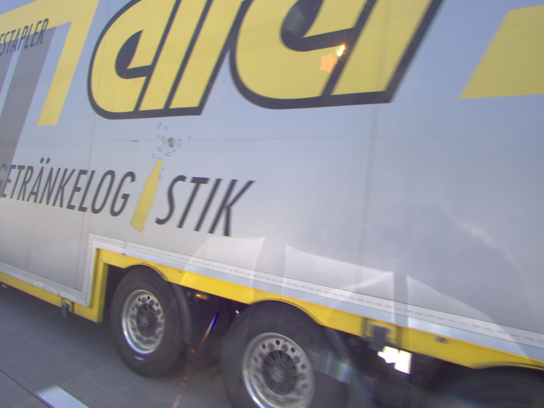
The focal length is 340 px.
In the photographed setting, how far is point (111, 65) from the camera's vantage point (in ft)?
10.2

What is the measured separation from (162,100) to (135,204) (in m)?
0.86

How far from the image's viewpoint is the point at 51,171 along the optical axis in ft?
11.3

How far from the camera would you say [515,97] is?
1.61m

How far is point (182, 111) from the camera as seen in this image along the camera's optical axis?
103 inches

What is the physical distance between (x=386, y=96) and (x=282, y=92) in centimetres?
66

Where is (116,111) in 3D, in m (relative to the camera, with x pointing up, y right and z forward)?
(0.82, -1.43, 3.05)

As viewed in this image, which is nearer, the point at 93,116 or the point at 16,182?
the point at 93,116

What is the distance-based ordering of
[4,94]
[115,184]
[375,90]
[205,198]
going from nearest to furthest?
[375,90] → [205,198] → [115,184] → [4,94]

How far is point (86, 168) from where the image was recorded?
3184mm

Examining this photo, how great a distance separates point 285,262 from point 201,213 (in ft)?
2.54

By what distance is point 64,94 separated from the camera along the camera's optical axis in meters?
3.45

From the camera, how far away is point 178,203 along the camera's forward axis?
261 cm

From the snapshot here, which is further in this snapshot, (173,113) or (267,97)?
(173,113)

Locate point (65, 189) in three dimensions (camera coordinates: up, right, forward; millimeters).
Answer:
(141, -2109, 3328)

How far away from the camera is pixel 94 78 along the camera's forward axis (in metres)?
3.20

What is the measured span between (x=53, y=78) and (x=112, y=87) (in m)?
1.03

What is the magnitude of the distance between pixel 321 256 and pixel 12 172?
393 centimetres

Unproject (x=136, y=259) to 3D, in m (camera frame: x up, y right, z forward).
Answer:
(-0.45, -1.14, 2.75)

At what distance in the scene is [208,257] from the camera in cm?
240

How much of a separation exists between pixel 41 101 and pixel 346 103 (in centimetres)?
346

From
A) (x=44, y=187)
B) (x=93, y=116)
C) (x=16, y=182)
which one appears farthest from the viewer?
(x=16, y=182)
